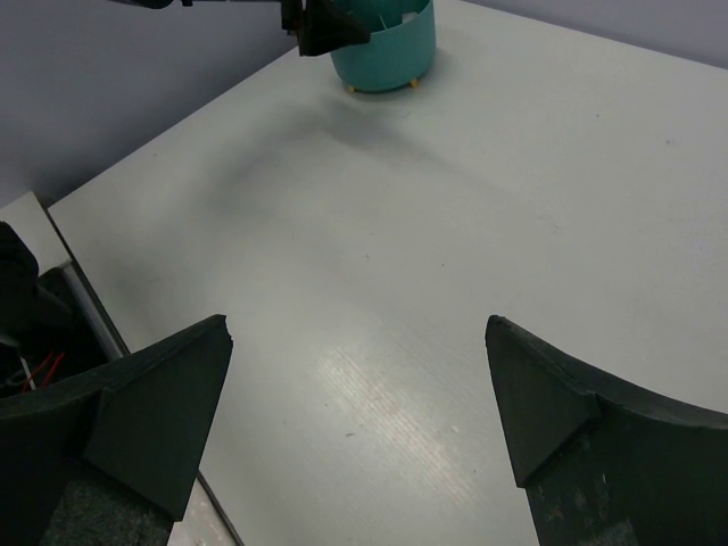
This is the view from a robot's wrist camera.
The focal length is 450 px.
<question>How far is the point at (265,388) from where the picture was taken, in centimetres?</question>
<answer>Approx. 39.6 cm.</answer>
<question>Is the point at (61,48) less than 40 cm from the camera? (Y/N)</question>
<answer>N.</answer>
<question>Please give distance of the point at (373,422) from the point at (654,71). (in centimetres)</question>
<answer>Approx. 52.9 cm.</answer>
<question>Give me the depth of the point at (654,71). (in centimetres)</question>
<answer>Approx. 53.5 cm.</answer>
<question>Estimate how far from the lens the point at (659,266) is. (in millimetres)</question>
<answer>Approx. 386 mm.</answer>
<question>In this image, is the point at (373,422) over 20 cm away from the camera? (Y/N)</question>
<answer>Y.</answer>
